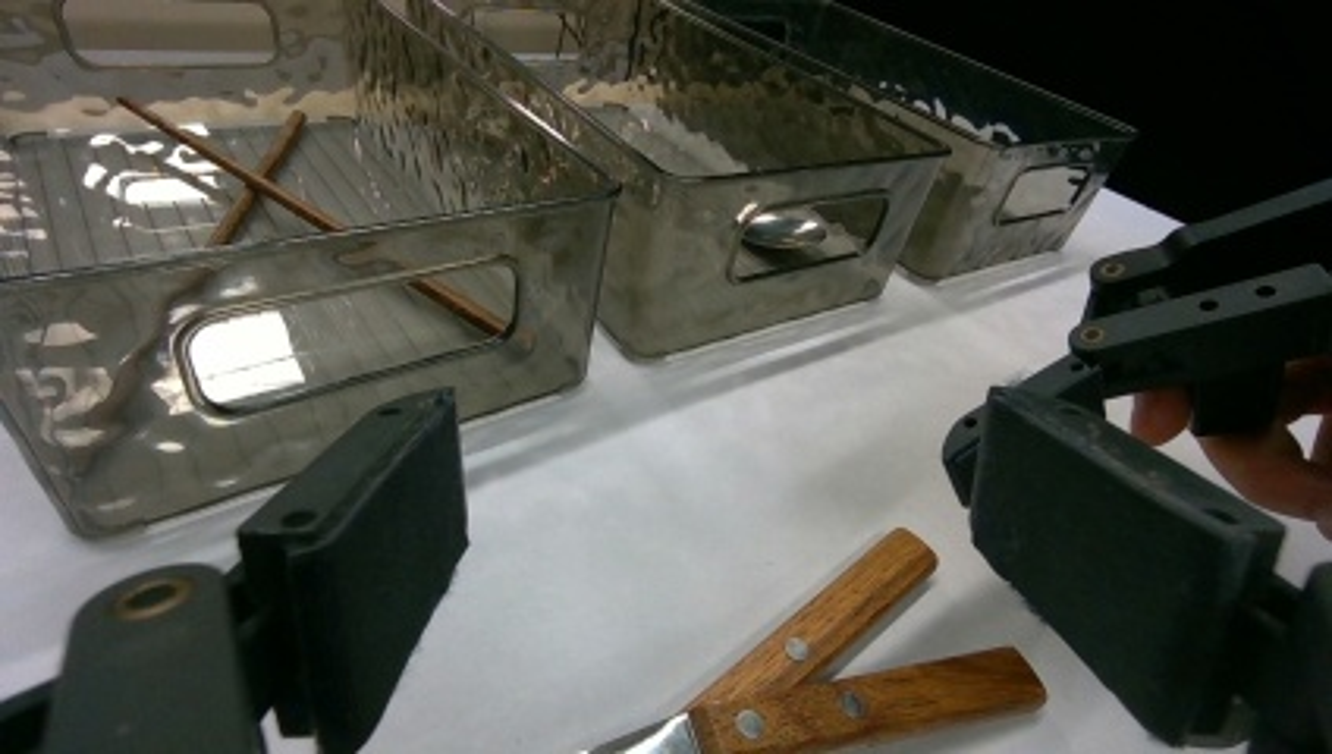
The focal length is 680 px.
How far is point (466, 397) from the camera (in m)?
0.213
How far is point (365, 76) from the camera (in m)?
0.352
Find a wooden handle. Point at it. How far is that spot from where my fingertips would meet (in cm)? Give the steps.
Where the fingertips would meet: at (723, 423), depth ≈ 11.4 cm
Wooden handle: at (834, 620), depth ≈ 17.9 cm
Ahead = object depth - fingertip depth = 17.9 - 11.4 = 6.5 cm
Right of the fingertips ≈ 3.5 cm
Down from the fingertips ≈ 5.6 cm
Total distance = sqrt(ahead^2 + right^2 + down^2) = sqrt(6.5^2 + 3.5^2 + 5.6^2) = 9.3 cm
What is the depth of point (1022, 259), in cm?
40.7
